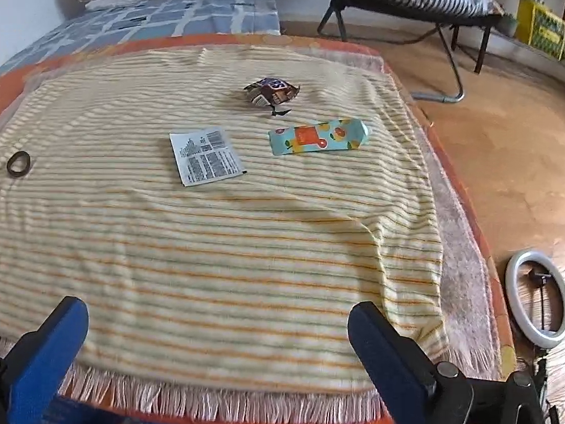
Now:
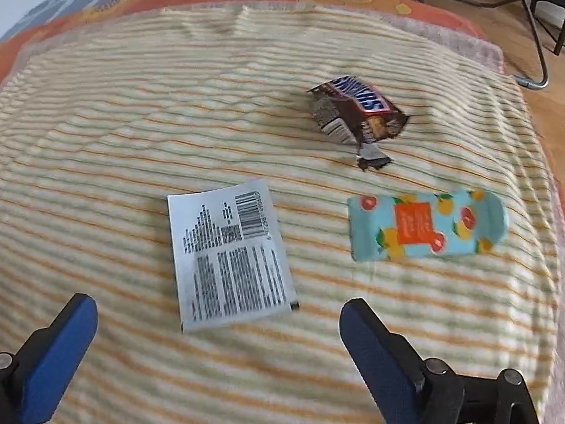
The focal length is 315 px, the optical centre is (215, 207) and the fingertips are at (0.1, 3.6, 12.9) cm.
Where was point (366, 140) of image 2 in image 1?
[276, 103]
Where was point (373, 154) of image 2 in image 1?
[280, 109]
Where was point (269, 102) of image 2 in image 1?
[222, 96]
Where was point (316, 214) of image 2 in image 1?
[252, 138]
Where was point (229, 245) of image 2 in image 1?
[206, 152]
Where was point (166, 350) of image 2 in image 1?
[174, 200]
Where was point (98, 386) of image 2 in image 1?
[130, 226]
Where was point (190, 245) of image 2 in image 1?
[184, 154]
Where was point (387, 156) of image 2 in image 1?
[289, 110]
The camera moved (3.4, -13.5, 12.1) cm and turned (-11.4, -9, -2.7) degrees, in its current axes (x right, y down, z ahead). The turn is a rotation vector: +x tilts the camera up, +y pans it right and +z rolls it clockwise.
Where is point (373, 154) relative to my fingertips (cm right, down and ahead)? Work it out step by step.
Match in image 1: (280, 109)
Lens distortion: large, but it has little effect on this depth
With the camera's turn undone = (280, 109) rotated by (11.4, 9, 2.7) degrees = (349, 32)
Disparity in y = 32 - 154 = -122 px
Pixels from centre = 32 - 207 = -175 px
Depth = (focal length × move down - pixels from centre × move ahead) / disparity = (315 × (-13.5) - (-175) × 12.1) / (-122) = (-4252.5 - (-2117.5)) / (-122) = -2135 / (-122) = 17.5 cm
Right of the camera ≈ 9.7 cm
Down from the camera ≈ -3.3 cm
From the fingertips = (right, down, depth) - fingertips = (9.7, -3.3, 17.5) - (0.1, 3.6, 12.9) = (9.6, -6.9, 4.6) cm
Would closing now pinch that exact spot? no
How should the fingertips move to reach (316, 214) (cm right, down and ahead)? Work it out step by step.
Match in image 1: (252, 138)
Lens distortion: small
With the camera's turn undone = (252, 138) rotated by (11.4, 9, 2.7) degrees = (313, 68)
Disparity in y = 68 - 214 = -146 px
Pixels from centre = 68 - 207 = -139 px
Depth = (focal length × move down - pixels from centre × move ahead) / disparity = (315 × (-13.5) - (-139) × 12.1) / (-146) = (-4252.5 - (-1681.9)) / (-146) = -2570.6 / (-146) = 17.6 cm
Right of the camera ≈ 5.8 cm
Down from the camera ≈ 0.4 cm
From the fingertips = (right, down, depth) - fingertips = (5.8, 0.4, 17.6) - (0.1, 3.6, 12.9) = (5.7, -3.2, 4.7) cm
Would closing now pinch that exact spot? no
